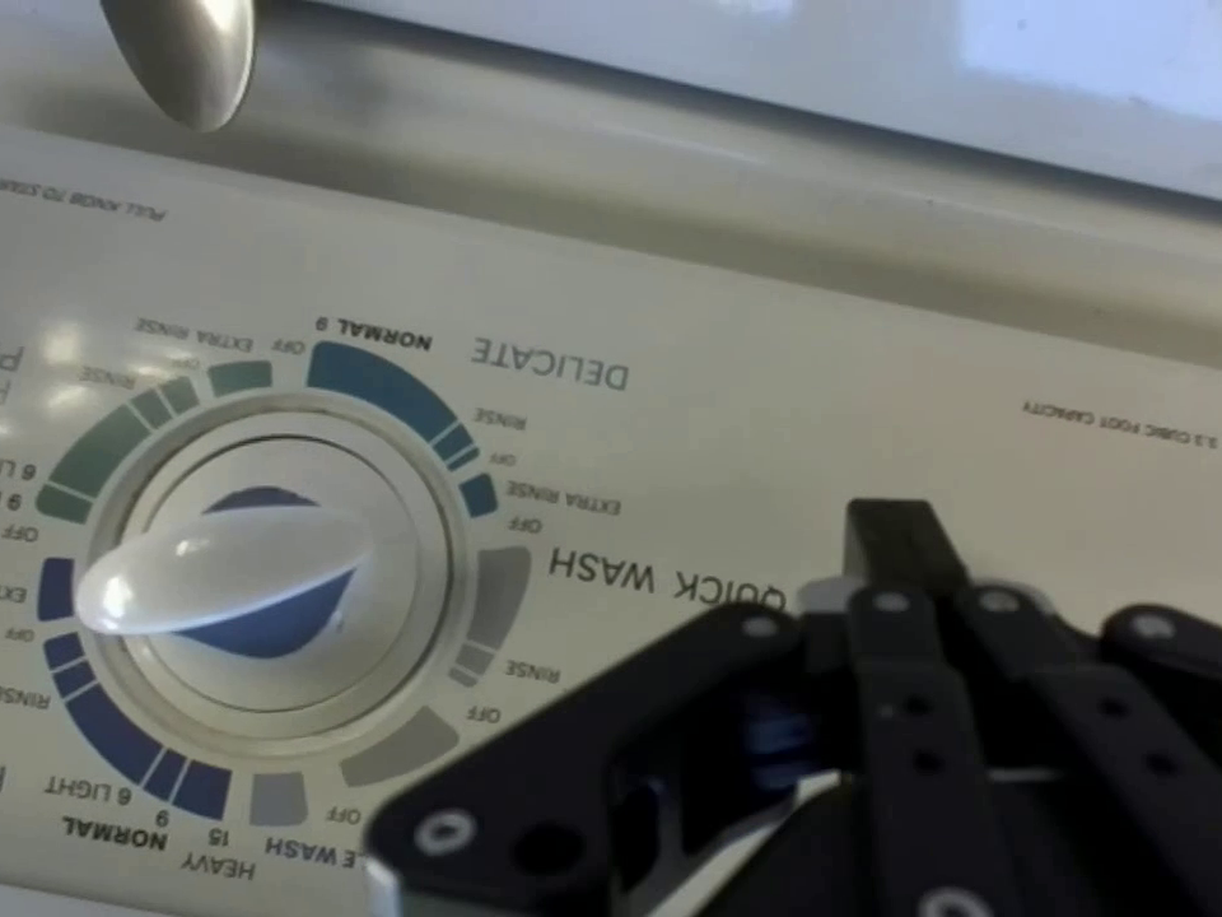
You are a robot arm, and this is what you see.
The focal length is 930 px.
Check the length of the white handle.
Roughly 2 in.
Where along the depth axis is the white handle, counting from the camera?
Somewhere near 6 in.
